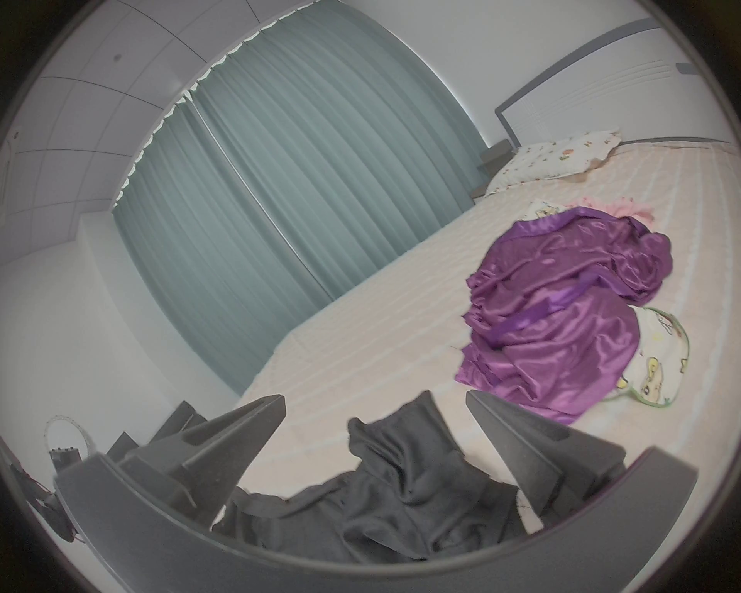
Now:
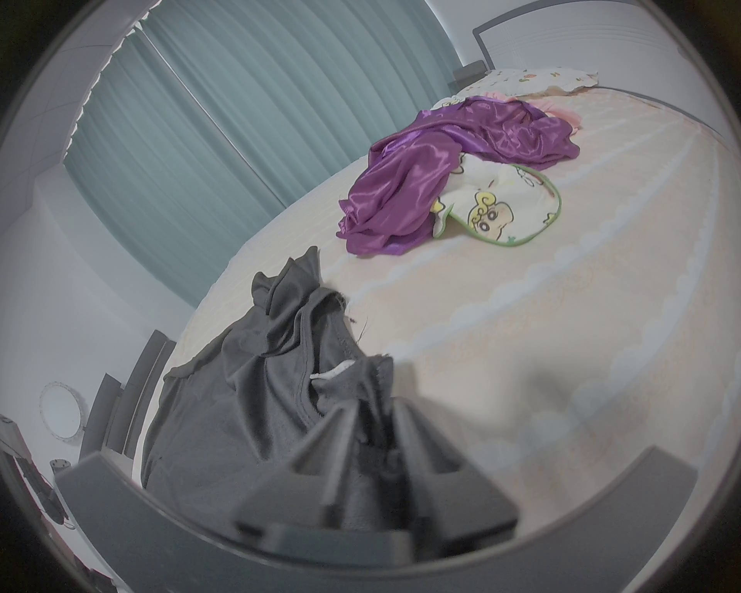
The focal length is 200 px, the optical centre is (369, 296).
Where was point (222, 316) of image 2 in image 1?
[287, 445]
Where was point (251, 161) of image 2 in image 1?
[297, 249]
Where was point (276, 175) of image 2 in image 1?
[322, 264]
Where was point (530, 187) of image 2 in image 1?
[670, 335]
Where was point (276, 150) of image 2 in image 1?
[321, 240]
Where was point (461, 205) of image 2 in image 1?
[637, 378]
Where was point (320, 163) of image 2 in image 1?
[363, 252]
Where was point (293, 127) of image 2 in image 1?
[338, 218]
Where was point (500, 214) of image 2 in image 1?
[655, 373]
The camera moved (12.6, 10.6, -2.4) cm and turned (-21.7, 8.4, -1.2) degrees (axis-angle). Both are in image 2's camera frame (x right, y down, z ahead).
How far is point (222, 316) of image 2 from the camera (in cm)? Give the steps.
Match in image 1: (287, 445)
Lens distortion: too large to triangulate
Depth by eye ≈ 39.8 cm
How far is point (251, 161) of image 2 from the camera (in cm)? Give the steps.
Match in image 1: (297, 249)
Lens distortion: too large to triangulate
Depth by eye ≈ 111.2 cm
